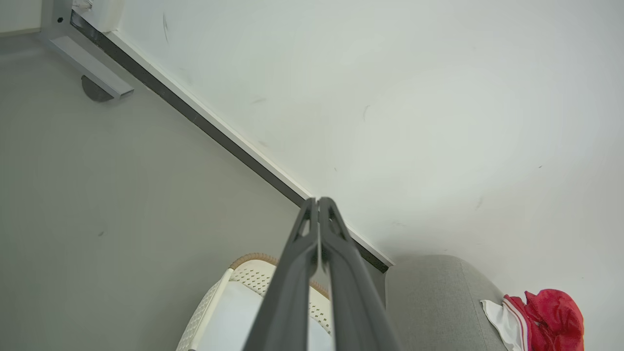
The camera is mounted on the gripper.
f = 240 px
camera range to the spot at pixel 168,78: 0.605 meters
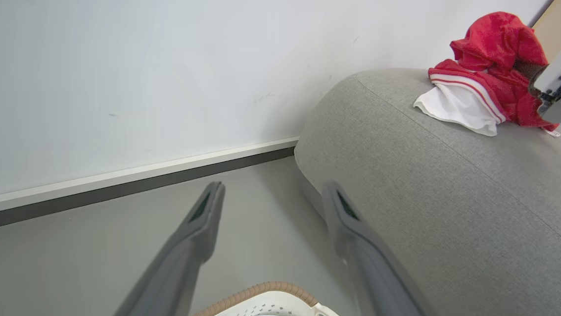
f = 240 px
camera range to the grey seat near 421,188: 0.357 meters
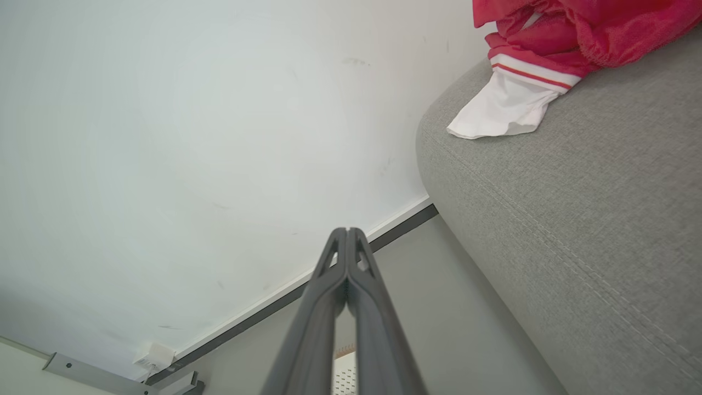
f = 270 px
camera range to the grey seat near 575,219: 0.188 meters
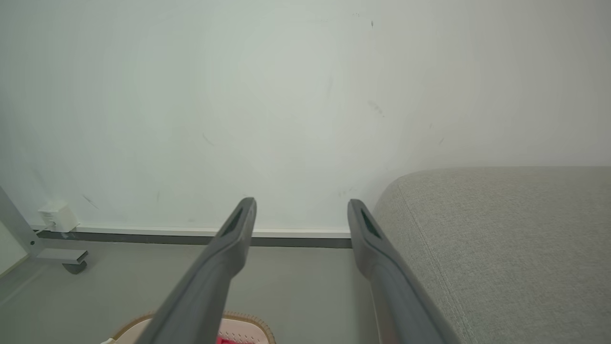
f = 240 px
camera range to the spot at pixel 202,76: 0.532 meters
